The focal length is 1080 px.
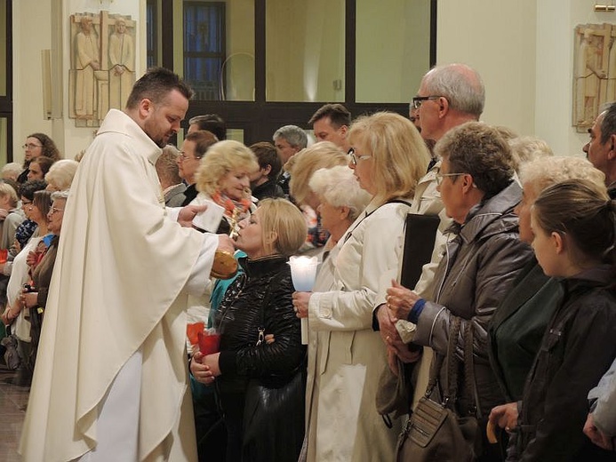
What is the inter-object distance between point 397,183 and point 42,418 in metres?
1.71

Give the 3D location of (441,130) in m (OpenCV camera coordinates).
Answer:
(0.58, -0.44, 4.67)

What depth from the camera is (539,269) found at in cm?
342

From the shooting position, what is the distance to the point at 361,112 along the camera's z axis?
1516cm

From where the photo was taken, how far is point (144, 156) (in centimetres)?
452

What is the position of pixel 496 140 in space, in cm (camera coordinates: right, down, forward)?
(67, -32, 385)

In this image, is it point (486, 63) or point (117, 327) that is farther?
point (486, 63)

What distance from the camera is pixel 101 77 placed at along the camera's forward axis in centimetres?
1221

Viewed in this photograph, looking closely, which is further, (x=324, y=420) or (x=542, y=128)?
(x=542, y=128)

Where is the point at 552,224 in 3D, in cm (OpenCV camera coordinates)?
(72, -2, 316)

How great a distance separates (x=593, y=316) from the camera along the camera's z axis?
2.97m

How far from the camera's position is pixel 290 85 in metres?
15.2

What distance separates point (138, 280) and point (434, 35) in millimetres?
11021

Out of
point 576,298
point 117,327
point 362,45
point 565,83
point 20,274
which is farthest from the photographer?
point 362,45

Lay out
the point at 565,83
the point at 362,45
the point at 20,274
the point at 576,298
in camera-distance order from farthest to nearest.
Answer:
the point at 362,45, the point at 565,83, the point at 20,274, the point at 576,298

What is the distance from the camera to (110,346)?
4.25 metres

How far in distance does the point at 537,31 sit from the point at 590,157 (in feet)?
32.7

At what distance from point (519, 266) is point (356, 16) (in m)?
12.0

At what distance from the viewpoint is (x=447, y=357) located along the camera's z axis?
12.0 ft

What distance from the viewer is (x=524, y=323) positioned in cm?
333

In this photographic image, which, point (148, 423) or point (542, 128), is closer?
point (148, 423)

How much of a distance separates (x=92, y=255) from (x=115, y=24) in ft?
27.8

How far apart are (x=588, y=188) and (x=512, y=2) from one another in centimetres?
1116
